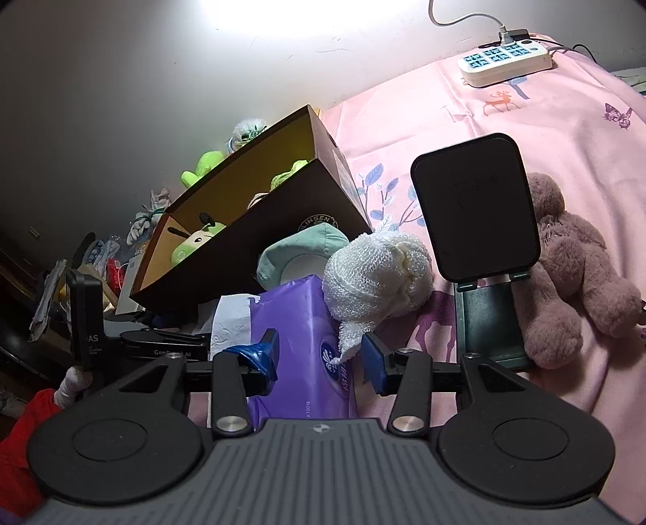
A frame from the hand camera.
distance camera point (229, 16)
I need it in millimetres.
About 476 mm
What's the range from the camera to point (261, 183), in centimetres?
About 49.0 cm
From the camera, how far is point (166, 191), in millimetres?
About 879 mm
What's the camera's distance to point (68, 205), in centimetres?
About 95.4 cm
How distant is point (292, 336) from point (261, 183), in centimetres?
About 33.8 cm
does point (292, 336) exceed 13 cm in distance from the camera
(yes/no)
Yes
